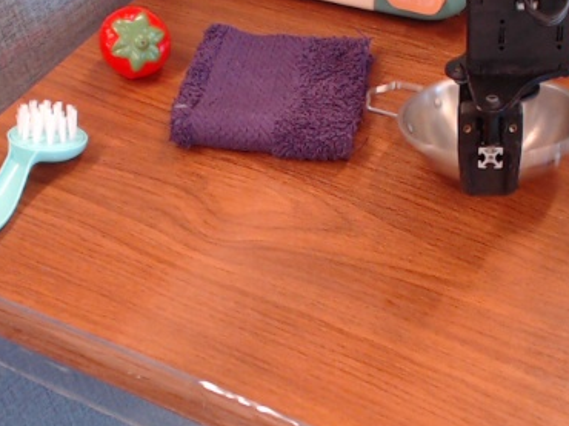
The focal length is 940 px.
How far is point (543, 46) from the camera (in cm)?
40.7
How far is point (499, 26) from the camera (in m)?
0.404
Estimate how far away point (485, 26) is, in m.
0.405
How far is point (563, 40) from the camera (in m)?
0.404
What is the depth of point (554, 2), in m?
0.396
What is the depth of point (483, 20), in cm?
40.3
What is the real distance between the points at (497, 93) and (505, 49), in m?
0.028
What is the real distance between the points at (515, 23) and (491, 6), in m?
0.013
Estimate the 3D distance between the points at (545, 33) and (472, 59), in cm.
3.3
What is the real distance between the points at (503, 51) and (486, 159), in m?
0.050
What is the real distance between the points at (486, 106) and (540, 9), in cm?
5.1
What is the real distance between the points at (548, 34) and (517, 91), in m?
0.031
